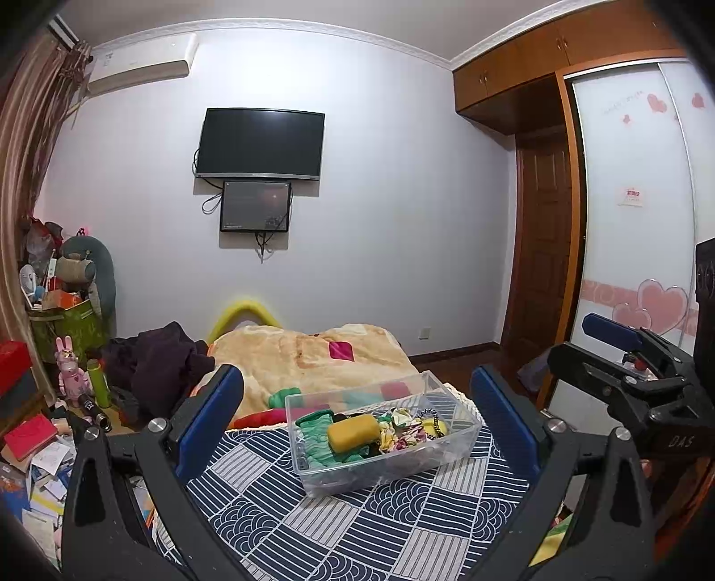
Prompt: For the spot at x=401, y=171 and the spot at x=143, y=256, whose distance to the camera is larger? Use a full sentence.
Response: Depth comparison of the spot at x=401, y=171 and the spot at x=143, y=256: the farther is the spot at x=401, y=171.

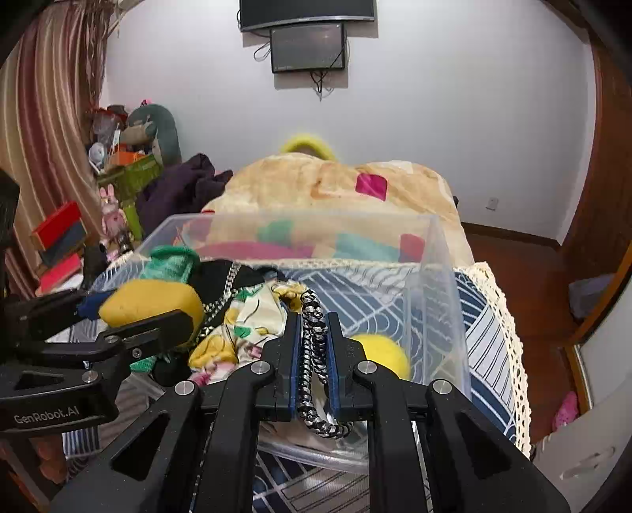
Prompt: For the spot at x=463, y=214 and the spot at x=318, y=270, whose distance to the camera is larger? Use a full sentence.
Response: Depth comparison of the spot at x=463, y=214 and the spot at x=318, y=270: the farther is the spot at x=463, y=214.

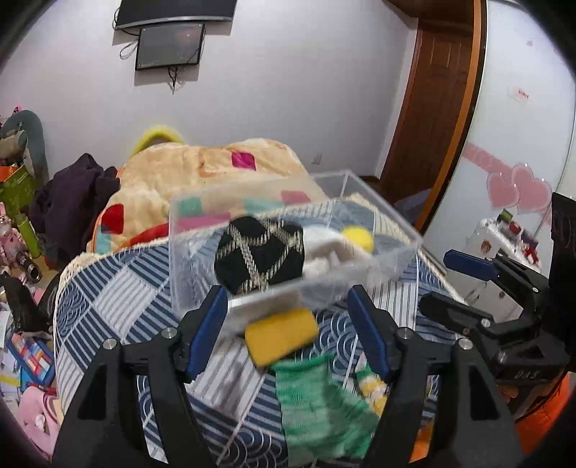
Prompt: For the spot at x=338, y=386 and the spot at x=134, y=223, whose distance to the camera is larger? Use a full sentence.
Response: Depth comparison of the spot at x=338, y=386 and the spot at x=134, y=223: the farther is the spot at x=134, y=223.

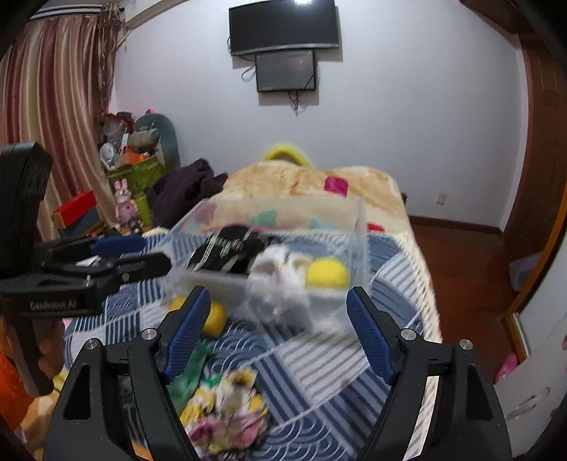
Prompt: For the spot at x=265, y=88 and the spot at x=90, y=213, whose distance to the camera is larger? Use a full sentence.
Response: Depth comparison of the spot at x=265, y=88 and the spot at x=90, y=213: the farther is the spot at x=265, y=88.

